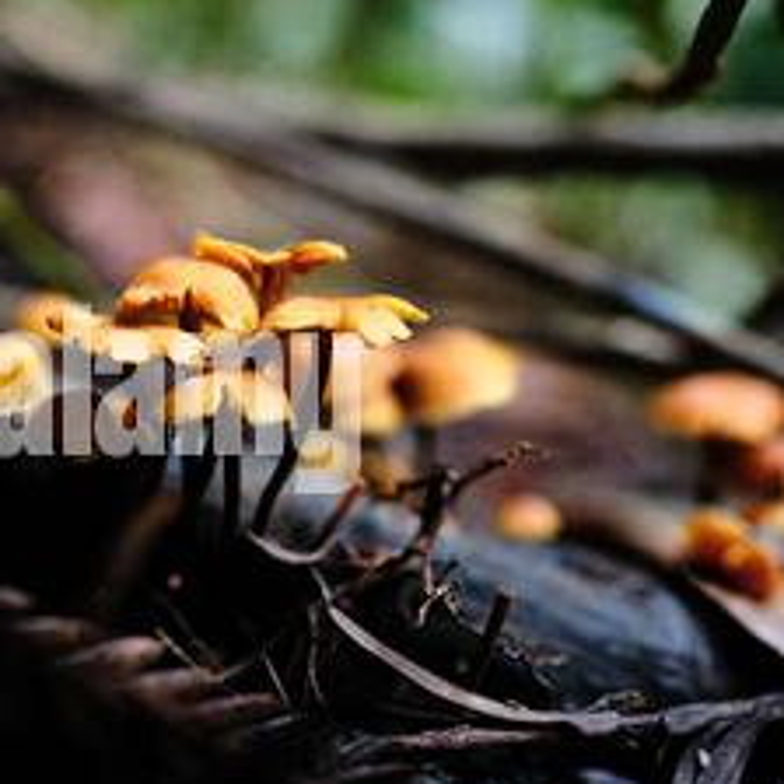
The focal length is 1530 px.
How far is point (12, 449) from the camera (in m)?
0.142
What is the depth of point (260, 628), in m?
0.133
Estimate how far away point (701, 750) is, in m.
0.126
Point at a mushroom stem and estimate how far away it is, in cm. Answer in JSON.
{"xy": [292, 435], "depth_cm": 13.6}
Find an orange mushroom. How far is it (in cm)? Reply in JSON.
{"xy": [190, 299], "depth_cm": 12.6}
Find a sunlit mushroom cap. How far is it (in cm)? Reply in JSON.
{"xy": [348, 316], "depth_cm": 12.5}
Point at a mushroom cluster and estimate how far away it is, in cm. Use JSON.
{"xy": [197, 355], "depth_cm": 12.3}
